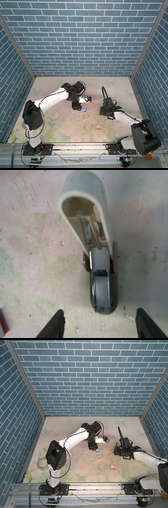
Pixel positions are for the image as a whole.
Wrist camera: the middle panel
How far are the fingers' ends from the stapler seen at x=100, y=279 (centimeters)? Digits only.
2.6
